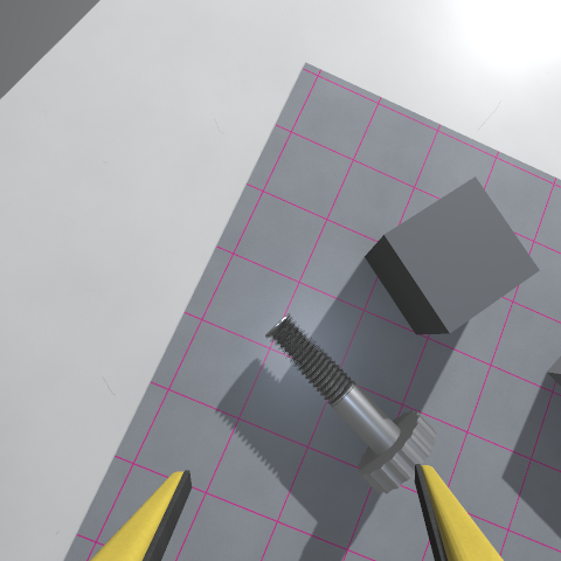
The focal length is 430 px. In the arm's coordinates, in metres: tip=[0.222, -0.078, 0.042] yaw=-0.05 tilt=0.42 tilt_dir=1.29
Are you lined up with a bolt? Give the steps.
Bolt: pixel (361, 414)
Where the gripper would land: (297, 416)
Gap right in the image ~ 0.027 m
Gap up in the image ~ 0.004 m
Image right, in the arm's axes = (cos(yaw), sin(yaw)) = (cos(-0.05), sin(-0.05)) = (0.999, -0.050)
Image up, in the arm's axes = (-sin(yaw), cos(yaw)) = (0.050, 0.999)
Move = gap right * image right + gap up * image up = 0.027 * (0.999, -0.050) + 0.004 * (0.050, 0.999) = (0.027, 0.003) m
New position = tip + move = (0.222, -0.078) + (0.027, 0.003) = (0.249, -0.075) m
Distance to move = sqrt(0.027**2 + 0.003**2) = 0.027 m
Lined up (within 0.02 m)? 0.027 >= 0.02, so no
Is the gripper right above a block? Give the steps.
Block: pixel (450, 261)
Where the gripper would land: (297, 416)
Gap right in the image ~ 0.063 m
Gap up in the image ~ 0.068 m
Image right, in the arm's axes = (cos(yaw), sin(yaw)) = (cos(-0.05), sin(-0.05)) = (0.999, -0.050)
Image up, in the arm's axes = (-sin(yaw), cos(yaw)) = (0.050, 0.999)
Move = gap right * image right + gap up * image up = 0.063 * (0.999, -0.050) + 0.068 * (0.050, 0.999) = (0.066, 0.065) m
New position = tip + move = (0.222, -0.078) + (0.066, 0.065) = (0.288, -0.013) m
Distance to move = sqrt(0.066**2 + 0.065**2) = 0.093 m
Lined up (within 0.02 m)? 0.093 >= 0.02, so no
